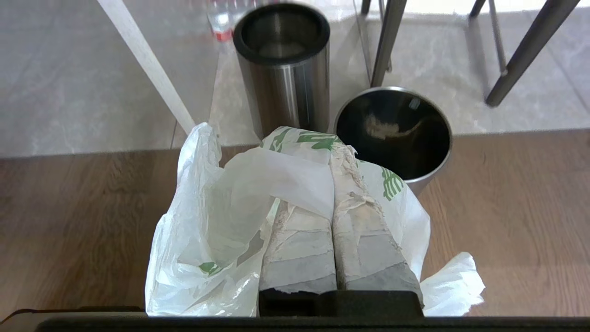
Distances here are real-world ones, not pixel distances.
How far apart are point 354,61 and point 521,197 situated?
2.052ft

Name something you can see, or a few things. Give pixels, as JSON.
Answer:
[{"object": "trash bag", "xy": [221, 221]}]

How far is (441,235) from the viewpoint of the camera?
71.3cm

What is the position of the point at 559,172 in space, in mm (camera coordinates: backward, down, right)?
(-784, 12, 703)

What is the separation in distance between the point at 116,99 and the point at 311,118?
673 millimetres

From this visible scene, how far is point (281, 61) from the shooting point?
58.5 centimetres

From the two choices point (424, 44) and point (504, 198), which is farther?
point (424, 44)

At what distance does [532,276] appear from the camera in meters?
0.670

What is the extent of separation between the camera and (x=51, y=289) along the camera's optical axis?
70.2 centimetres

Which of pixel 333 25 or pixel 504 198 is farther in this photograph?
pixel 333 25

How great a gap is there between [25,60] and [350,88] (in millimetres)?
1186

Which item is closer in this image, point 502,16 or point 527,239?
point 527,239

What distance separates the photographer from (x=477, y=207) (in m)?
0.744

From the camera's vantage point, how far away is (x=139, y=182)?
2.695 ft

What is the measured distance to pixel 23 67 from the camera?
3.520 ft

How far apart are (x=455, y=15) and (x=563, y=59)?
1.235ft

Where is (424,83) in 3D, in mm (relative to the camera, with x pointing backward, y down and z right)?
(-938, -267, 407)

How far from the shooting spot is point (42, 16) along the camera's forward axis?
1215 mm
